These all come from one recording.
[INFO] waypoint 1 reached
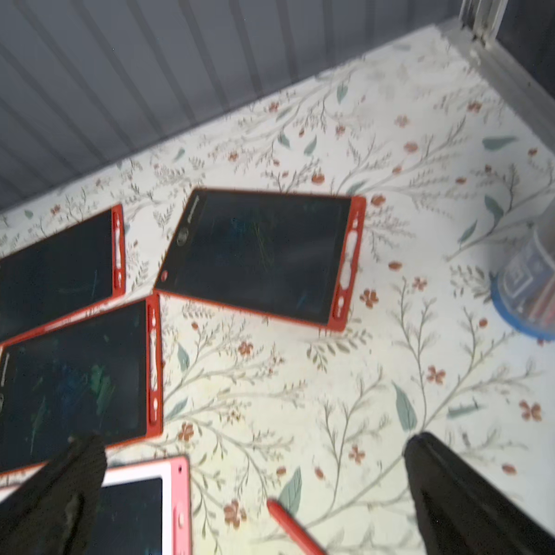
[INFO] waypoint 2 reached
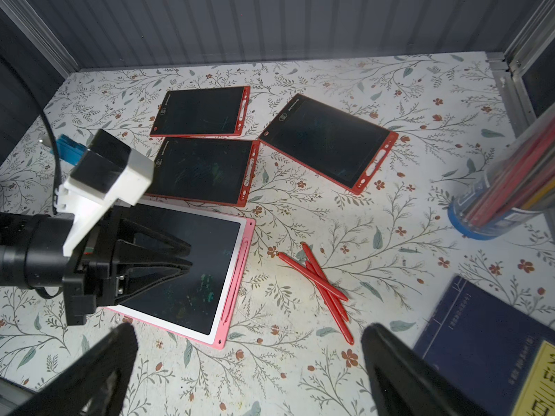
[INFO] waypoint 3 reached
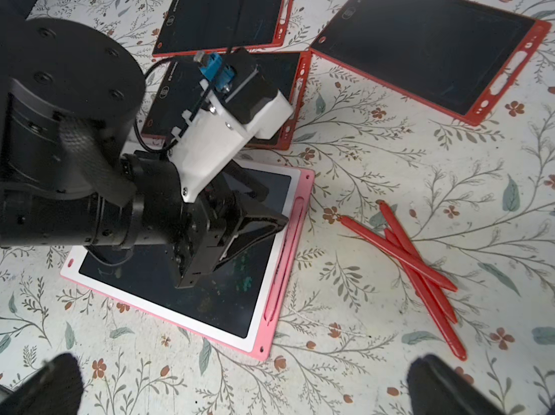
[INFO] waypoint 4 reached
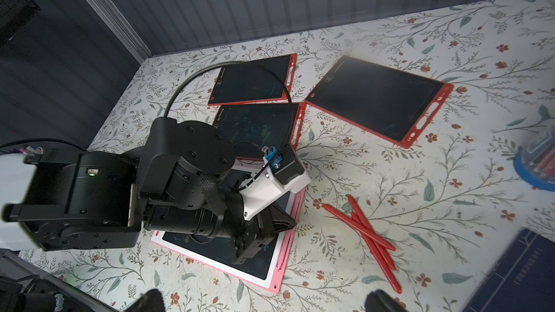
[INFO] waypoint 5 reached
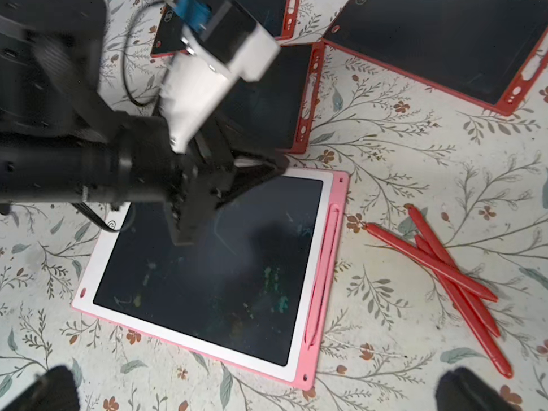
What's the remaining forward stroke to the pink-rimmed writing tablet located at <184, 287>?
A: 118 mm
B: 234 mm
B: 234 mm
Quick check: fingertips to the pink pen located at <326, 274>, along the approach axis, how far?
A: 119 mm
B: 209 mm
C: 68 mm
B: 209 mm
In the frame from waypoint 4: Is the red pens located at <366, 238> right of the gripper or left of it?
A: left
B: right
B: right
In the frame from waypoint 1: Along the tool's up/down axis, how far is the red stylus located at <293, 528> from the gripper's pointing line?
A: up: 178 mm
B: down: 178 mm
B: down: 178 mm
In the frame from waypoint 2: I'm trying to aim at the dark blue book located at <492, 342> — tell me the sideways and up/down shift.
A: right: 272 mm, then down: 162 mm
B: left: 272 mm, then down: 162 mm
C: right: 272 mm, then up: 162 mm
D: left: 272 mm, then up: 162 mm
A: right: 272 mm, then down: 162 mm
